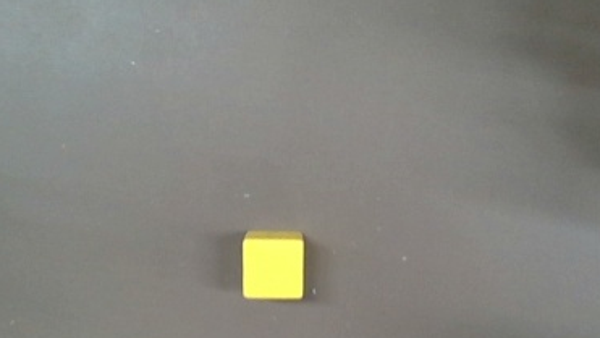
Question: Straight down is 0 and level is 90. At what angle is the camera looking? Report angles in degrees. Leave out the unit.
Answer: 3

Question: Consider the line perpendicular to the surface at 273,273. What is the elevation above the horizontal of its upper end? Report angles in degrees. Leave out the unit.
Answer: 88

